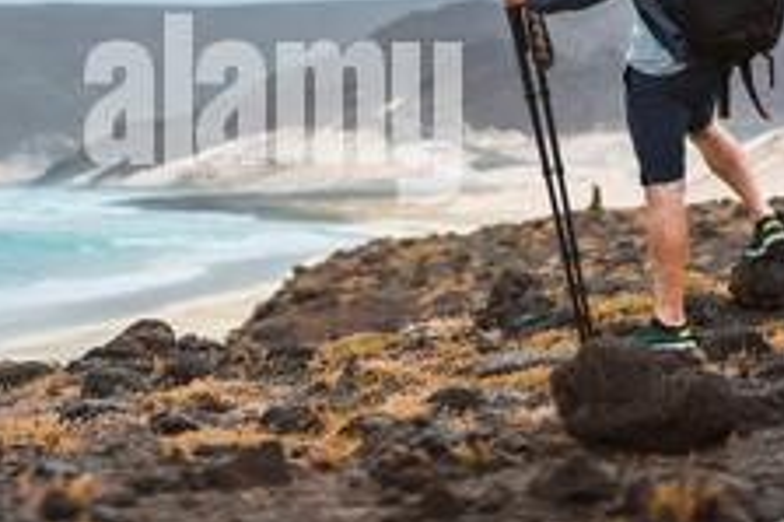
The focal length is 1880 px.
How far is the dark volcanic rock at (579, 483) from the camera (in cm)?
652.1
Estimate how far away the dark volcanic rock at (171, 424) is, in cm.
925.0
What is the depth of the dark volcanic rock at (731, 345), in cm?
997.7
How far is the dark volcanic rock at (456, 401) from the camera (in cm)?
904.7
